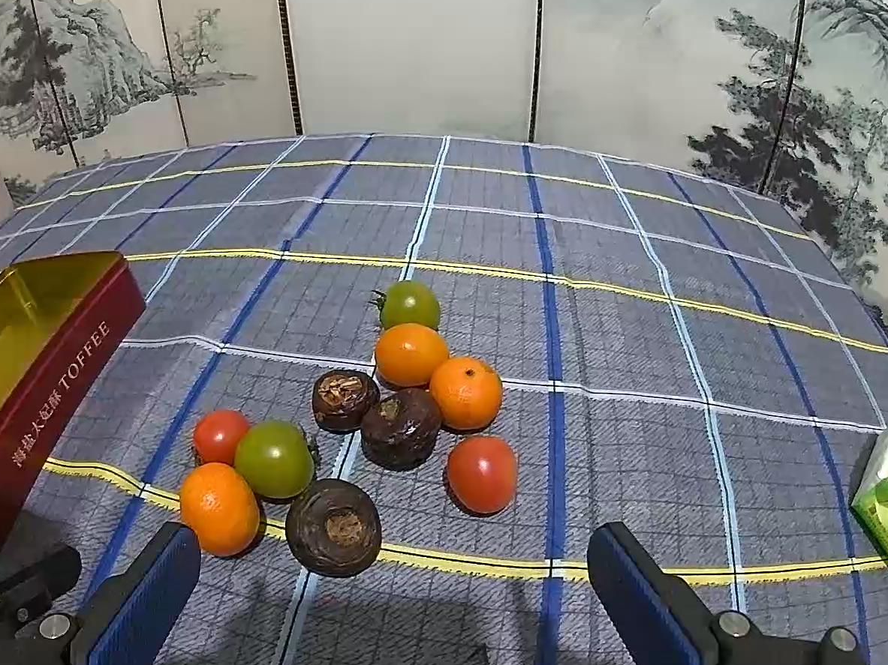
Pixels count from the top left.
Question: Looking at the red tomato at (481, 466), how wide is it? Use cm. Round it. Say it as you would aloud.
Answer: three centimetres

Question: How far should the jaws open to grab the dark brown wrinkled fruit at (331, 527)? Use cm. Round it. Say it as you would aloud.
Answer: four centimetres

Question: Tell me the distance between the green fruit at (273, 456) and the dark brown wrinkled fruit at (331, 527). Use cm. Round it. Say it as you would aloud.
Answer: four centimetres

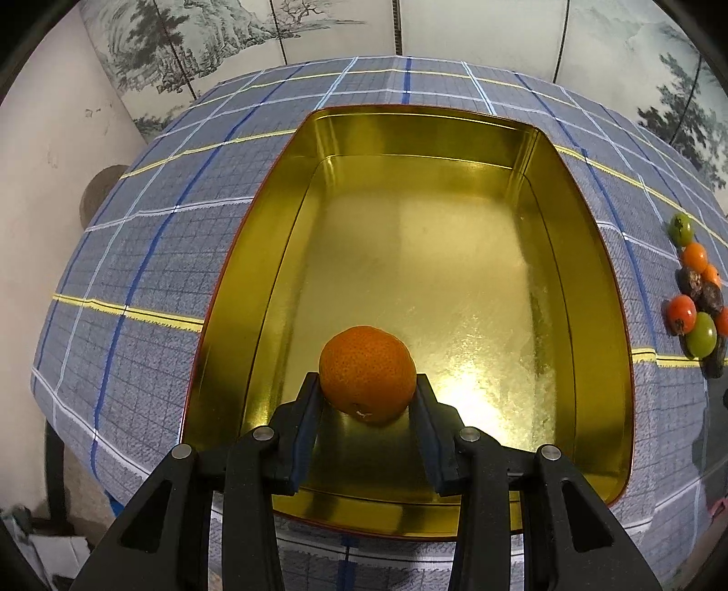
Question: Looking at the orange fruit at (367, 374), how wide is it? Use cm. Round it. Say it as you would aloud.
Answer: four centimetres

